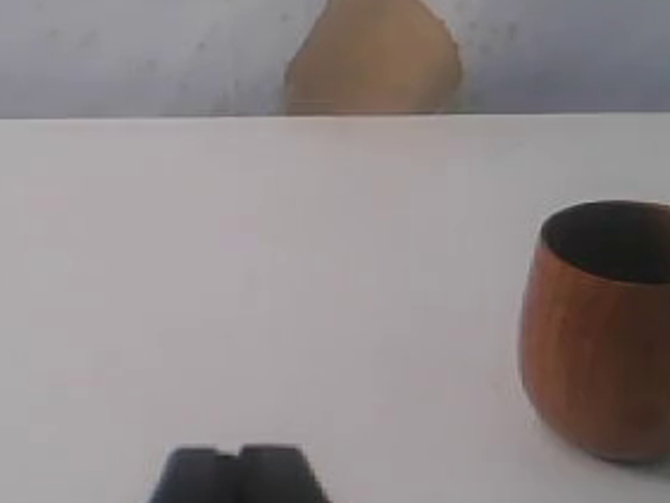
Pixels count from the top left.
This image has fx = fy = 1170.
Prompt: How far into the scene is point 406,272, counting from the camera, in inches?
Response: 21.3 in

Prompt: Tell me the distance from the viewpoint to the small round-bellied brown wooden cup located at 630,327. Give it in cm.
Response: 38.5 cm

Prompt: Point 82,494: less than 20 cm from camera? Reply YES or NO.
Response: NO

